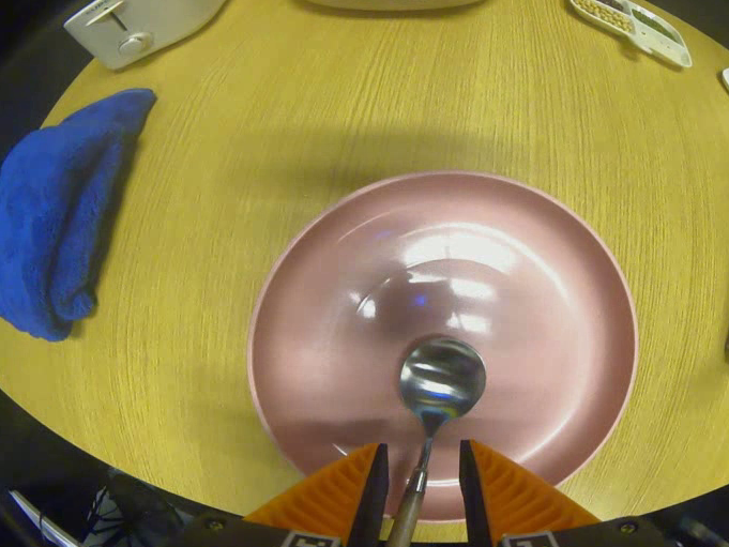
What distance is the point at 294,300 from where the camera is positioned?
0.576 feet

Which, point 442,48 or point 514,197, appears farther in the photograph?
point 442,48

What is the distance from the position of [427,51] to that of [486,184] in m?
0.156

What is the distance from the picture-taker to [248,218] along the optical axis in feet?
0.668

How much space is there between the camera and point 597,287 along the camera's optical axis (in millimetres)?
155

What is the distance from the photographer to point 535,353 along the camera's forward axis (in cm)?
16.6

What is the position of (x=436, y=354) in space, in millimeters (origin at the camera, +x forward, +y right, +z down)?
(167, 35, 47)

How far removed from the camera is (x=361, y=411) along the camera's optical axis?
0.174 m

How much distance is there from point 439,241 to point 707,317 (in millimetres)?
221

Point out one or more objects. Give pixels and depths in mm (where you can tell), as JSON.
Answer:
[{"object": "round pink plate", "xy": [551, 264], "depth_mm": 165}, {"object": "crumpled blue cloth", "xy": [56, 212]}]

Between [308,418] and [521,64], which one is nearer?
[308,418]

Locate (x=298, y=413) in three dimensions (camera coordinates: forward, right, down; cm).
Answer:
(17.1, -3.9, 8.5)

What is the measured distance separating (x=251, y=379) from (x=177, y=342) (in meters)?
0.080

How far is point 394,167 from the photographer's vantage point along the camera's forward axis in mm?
197

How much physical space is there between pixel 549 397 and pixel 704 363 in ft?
0.497

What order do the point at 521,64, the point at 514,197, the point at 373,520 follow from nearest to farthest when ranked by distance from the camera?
1. the point at 373,520
2. the point at 514,197
3. the point at 521,64

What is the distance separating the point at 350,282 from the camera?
18.0 cm

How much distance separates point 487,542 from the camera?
2.31 inches
